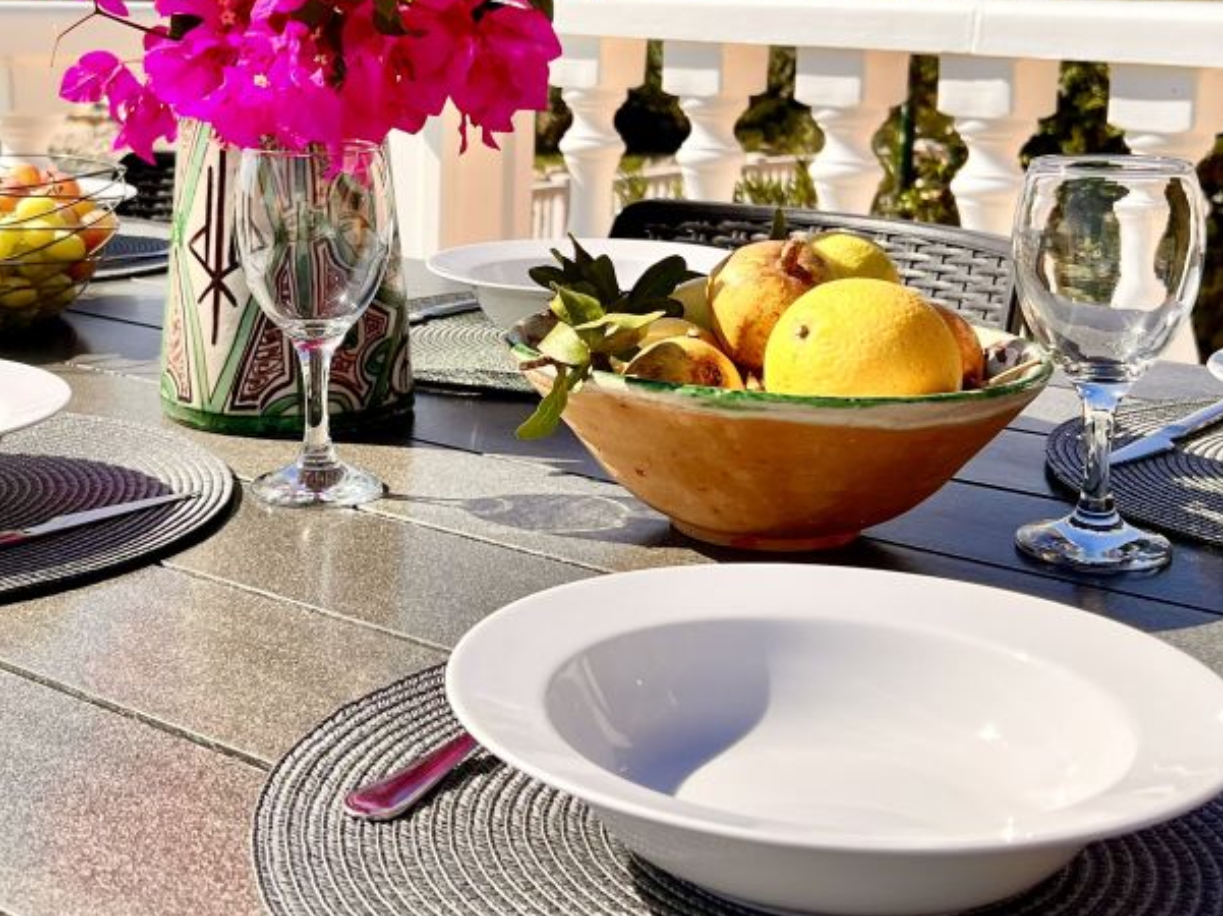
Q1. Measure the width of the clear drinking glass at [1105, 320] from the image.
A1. 2.7 inches

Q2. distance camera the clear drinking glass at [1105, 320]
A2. 45.9 inches

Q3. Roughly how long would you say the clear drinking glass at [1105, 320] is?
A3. 7.3 inches

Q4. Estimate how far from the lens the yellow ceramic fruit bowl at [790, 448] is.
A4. 45.9 inches

